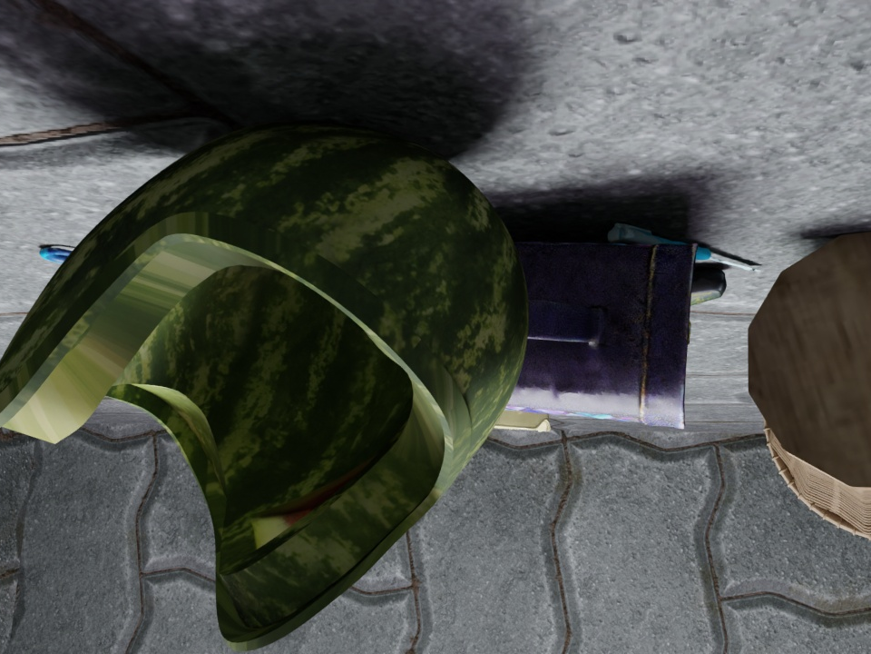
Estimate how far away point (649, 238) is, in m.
0.633
